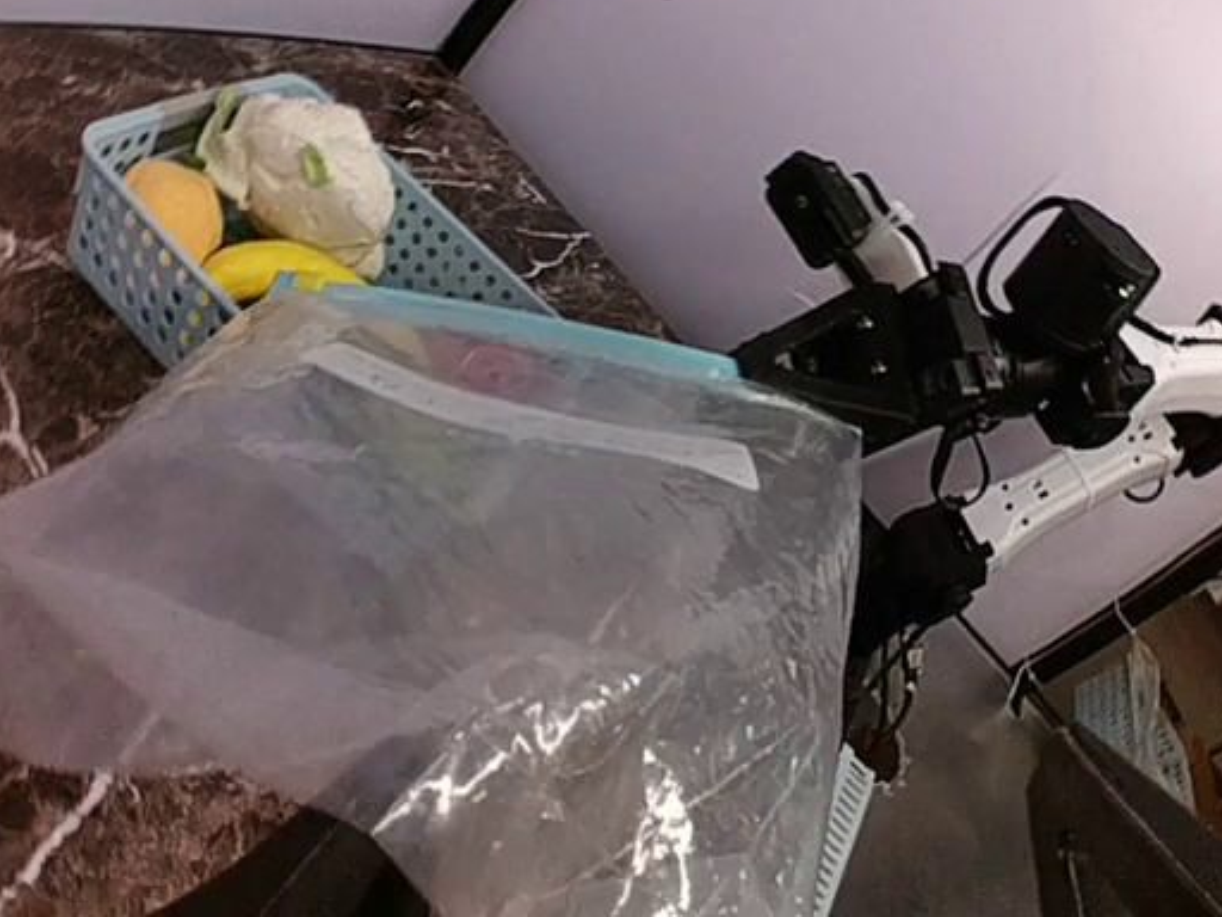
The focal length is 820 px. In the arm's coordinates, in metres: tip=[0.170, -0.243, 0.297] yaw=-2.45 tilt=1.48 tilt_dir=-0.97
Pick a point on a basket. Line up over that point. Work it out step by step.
Basket: pixel (161, 294)
Spot straight below the gripper: below the picture
Offset right in the picture ~ -0.168 m
Offset up in the picture ~ 0.260 m
Picture right, in the arm's axes = (cos(yaw), sin(yaw)) = (cos(-2.45), sin(-2.45)) = (-0.770, -0.638)
Picture up, in the arm's axes = (-sin(yaw), cos(yaw)) = (0.638, -0.770)
Move = offset right * picture right + offset up * picture up = -0.168 * (-0.770, -0.638) + 0.260 * (0.638, -0.770) = (0.295, -0.093) m
Goal = tip + move = (0.170, -0.243) + (0.295, -0.093) = (0.465, -0.336) m
Length of the move = sqrt(0.295**2 + (-0.093)**2) = 0.309 m
Lined up before moving (within 0.02 m)? 0.309 >= 0.02, so no
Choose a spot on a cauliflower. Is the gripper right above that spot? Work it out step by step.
Cauliflower: pixel (294, 158)
Spot straight below the gripper: below the picture
Offset right in the picture ~ -0.152 m
Offset up in the picture ~ 0.326 m
Picture right, in the arm's axes = (cos(yaw), sin(yaw)) = (cos(-2.45), sin(-2.45)) = (-0.770, -0.638)
Picture up, in the arm's axes = (-sin(yaw), cos(yaw)) = (0.638, -0.770)
Move = offset right * picture right + offset up * picture up = -0.152 * (-0.770, -0.638) + 0.326 * (0.638, -0.770) = (0.325, -0.154) m
Goal = tip + move = (0.170, -0.243) + (0.325, -0.154) = (0.495, -0.397) m
Length of the move = sqrt(0.325**2 + (-0.154)**2) = 0.360 m
Lined up (within 0.02 m)? 0.360 >= 0.02, so no
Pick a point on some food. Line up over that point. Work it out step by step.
Food: pixel (242, 271)
Spot straight below the gripper: below the picture
Offset right in the picture ~ -0.143 m
Offset up in the picture ~ 0.300 m
Picture right, in the arm's axes = (cos(yaw), sin(yaw)) = (cos(-2.45), sin(-2.45)) = (-0.770, -0.638)
Picture up, in the arm's axes = (-sin(yaw), cos(yaw)) = (0.638, -0.770)
Move = offset right * picture right + offset up * picture up = -0.143 * (-0.770, -0.638) + 0.300 * (0.638, -0.770) = (0.302, -0.140) m
Goal = tip + move = (0.170, -0.243) + (0.302, -0.140) = (0.472, -0.383) m
Length of the move = sqrt(0.302**2 + (-0.140)**2) = 0.333 m
Lined up before moving (within 0.02 m)? 0.333 >= 0.02, so no
